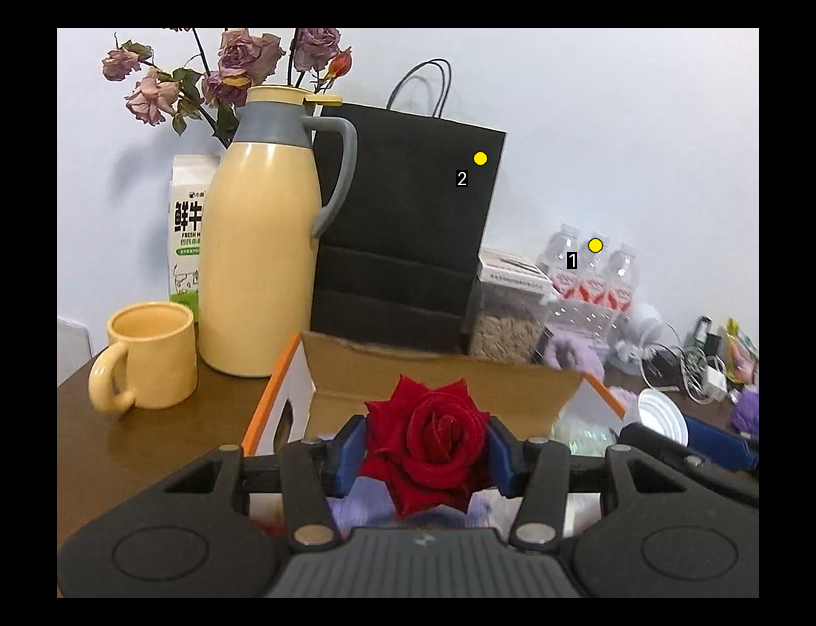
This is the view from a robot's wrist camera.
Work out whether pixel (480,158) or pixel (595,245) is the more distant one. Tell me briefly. Farther: pixel (595,245)
